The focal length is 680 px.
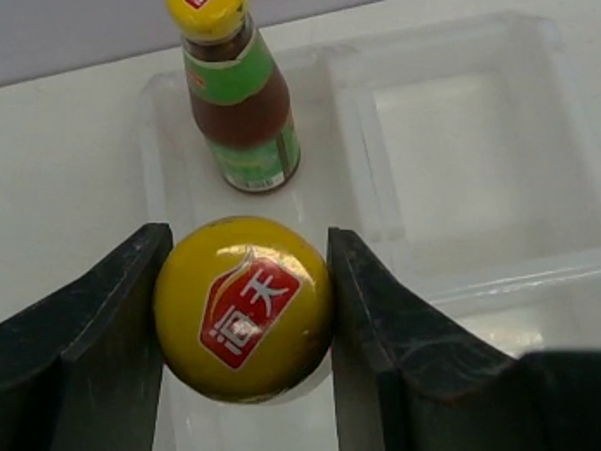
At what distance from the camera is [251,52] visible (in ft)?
0.97

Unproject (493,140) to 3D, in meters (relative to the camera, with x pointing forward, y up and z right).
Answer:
(0.443, 0.056, 0.125)

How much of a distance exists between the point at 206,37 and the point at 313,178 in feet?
0.60

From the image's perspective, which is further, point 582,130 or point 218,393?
point 582,130

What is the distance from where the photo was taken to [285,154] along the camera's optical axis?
0.39 meters

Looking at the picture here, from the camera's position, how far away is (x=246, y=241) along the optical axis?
119 millimetres

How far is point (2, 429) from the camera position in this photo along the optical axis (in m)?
0.06

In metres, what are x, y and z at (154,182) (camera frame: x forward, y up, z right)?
(0.365, 0.024, -0.079)

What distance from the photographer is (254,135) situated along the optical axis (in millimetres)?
348

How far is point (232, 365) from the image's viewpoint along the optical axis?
0.12m

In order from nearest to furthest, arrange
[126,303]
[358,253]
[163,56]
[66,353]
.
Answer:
[66,353]
[126,303]
[358,253]
[163,56]

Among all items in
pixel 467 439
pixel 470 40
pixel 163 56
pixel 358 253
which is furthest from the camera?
pixel 163 56

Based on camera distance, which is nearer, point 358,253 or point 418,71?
point 358,253

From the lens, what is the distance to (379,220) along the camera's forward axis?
352 mm

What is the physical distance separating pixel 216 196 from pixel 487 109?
0.19 m

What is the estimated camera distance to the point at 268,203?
1.439 ft

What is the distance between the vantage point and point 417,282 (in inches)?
13.59

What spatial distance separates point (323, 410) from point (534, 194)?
0.610 ft

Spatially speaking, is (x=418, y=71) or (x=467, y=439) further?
(x=418, y=71)

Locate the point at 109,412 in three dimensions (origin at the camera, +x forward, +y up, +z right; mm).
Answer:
(94, -25, -26)

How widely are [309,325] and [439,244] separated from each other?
32.2 cm

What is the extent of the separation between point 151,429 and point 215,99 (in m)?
0.21

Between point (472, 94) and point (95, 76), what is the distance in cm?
26.1
